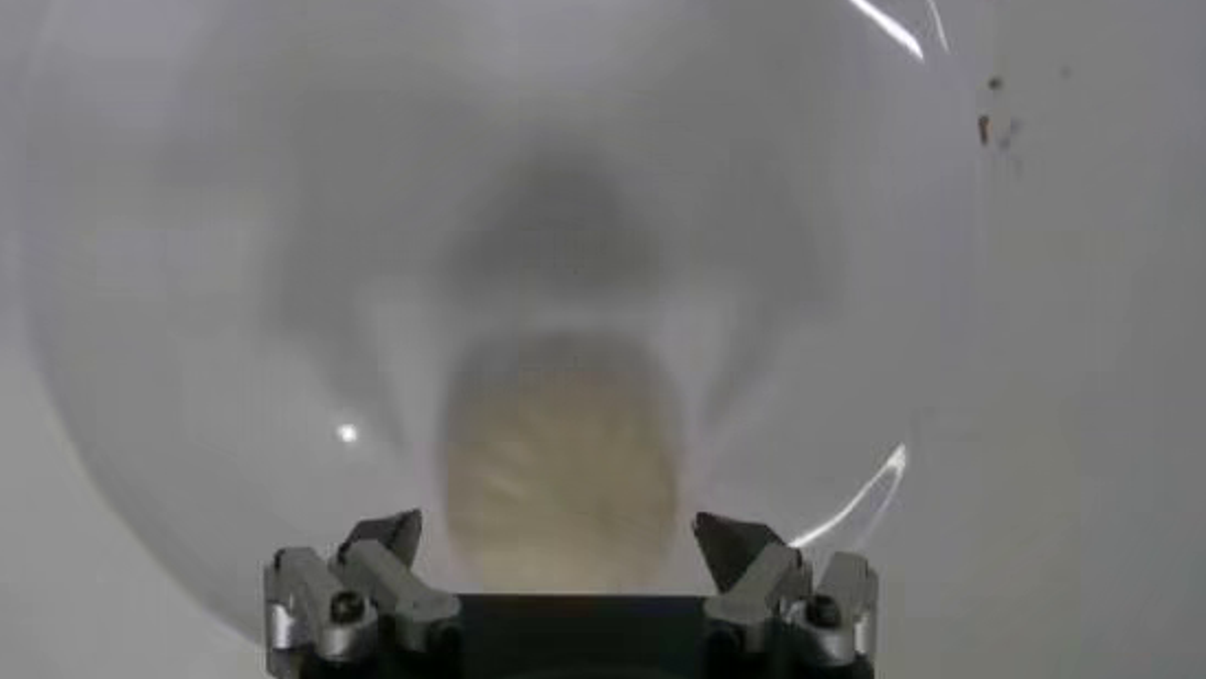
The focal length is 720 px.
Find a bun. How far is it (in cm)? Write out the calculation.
Pixel: (559, 464)
Edge pixels: (444, 464), (677, 464)
Size in pixels = 677 - 444 = 233 px
Real size ≈ 8.7 cm
Distance from the camera = focal length × real size / size in pixels = 720 × 8.7 / 233 = 26.9 cm
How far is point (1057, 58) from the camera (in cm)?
27.7
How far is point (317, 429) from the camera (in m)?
0.255
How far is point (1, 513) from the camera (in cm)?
25.1
